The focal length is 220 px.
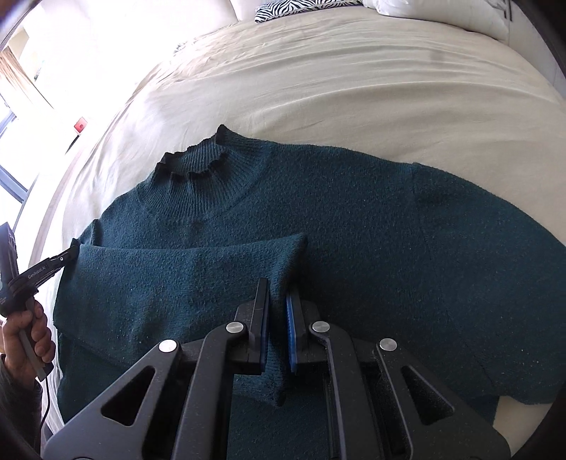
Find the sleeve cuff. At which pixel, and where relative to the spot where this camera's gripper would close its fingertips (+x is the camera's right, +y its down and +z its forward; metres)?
(287, 258), offset (0.004, -0.019, -0.007)

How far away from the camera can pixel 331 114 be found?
0.665ft

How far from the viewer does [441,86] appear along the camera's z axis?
18.2cm

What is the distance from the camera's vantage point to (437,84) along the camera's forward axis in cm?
18.6

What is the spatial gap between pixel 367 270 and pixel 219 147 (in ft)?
0.556

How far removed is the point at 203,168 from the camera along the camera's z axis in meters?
0.200

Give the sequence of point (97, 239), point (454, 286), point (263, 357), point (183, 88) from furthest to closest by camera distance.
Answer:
point (183, 88) > point (97, 239) > point (454, 286) > point (263, 357)

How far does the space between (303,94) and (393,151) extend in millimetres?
145

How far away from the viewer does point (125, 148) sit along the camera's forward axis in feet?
1.129

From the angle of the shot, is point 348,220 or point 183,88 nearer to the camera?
point 348,220

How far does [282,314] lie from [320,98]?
0.763 ft

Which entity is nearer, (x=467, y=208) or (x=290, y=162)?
(x=467, y=208)

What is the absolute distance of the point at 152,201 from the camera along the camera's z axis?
212 mm

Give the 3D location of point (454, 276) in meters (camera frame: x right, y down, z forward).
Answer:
(0.108, 0.030, 0.101)

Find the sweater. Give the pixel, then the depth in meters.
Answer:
[354, 226], 0.137 meters

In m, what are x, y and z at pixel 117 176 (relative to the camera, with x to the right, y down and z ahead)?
(-0.274, -0.088, 0.294)

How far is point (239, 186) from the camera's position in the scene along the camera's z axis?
0.181 metres

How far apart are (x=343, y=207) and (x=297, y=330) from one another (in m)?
0.096

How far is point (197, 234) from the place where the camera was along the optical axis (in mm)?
175
